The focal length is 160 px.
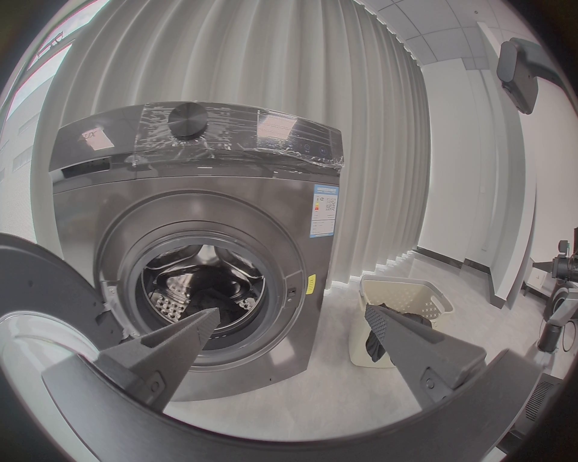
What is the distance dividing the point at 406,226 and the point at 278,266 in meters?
1.844

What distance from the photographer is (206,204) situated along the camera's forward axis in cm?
22.9

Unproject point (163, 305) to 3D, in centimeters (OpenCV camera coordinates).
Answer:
(-44.2, 26.4, 42.8)

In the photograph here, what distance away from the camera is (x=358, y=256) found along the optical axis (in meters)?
1.206

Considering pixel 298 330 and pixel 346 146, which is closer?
pixel 298 330

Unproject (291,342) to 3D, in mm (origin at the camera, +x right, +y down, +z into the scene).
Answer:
(9, 331, 404)

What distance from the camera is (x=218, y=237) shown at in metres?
0.251

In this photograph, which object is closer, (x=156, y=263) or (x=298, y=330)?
(x=298, y=330)

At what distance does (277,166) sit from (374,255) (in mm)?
1360

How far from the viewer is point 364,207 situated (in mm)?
1115

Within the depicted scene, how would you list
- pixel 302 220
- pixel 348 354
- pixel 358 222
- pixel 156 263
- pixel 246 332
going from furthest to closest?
pixel 358 222, pixel 348 354, pixel 156 263, pixel 246 332, pixel 302 220

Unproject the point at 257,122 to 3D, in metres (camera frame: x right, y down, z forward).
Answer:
(-0.052, -0.178, 0.222)

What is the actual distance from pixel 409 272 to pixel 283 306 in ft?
5.399

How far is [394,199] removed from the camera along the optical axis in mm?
1276

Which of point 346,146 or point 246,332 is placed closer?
point 246,332

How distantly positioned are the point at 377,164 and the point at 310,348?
1208mm

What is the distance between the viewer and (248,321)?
390 mm

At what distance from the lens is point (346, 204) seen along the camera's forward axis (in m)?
1.019

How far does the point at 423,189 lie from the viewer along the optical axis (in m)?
1.599

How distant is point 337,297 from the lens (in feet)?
3.395

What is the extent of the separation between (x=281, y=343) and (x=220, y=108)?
0.559 m

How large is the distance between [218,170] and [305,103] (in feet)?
2.513

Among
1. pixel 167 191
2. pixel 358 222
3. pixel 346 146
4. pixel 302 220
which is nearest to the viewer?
pixel 167 191
